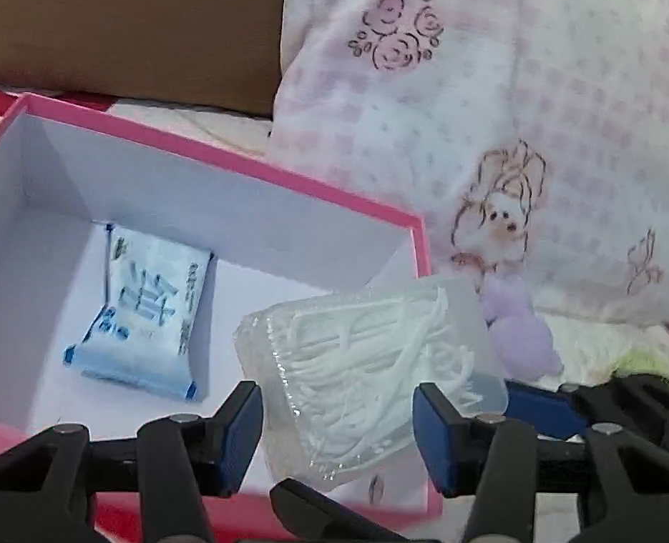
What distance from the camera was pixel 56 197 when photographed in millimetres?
361

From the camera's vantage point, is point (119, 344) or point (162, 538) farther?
point (119, 344)

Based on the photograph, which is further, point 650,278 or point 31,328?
point 650,278

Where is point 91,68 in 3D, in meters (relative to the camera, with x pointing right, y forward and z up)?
(-0.205, 0.393, 0.172)

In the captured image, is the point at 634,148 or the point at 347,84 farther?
the point at 634,148

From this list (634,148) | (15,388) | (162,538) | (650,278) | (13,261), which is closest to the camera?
(162,538)

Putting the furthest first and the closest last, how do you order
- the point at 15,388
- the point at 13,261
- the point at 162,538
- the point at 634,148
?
the point at 634,148 → the point at 13,261 → the point at 15,388 → the point at 162,538

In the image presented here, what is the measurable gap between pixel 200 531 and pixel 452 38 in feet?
1.36

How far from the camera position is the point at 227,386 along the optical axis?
0.36m

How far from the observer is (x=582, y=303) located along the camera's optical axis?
553 mm

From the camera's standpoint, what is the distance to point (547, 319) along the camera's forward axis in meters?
0.54

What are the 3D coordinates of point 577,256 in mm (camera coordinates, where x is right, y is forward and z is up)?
(252, 511, 16)

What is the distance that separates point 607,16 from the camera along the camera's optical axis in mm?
399

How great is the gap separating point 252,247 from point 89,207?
5.17 inches

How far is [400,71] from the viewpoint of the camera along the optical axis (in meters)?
0.41

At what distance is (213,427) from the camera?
0.10 metres

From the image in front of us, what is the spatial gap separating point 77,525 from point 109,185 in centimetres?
33.4

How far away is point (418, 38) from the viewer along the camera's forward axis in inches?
15.48

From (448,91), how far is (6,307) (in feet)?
1.24

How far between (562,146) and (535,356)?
196mm

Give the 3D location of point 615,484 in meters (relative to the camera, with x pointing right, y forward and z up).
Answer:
(0.044, 0.070, -0.033)

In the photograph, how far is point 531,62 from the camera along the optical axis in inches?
15.92

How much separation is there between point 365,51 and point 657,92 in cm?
30.6
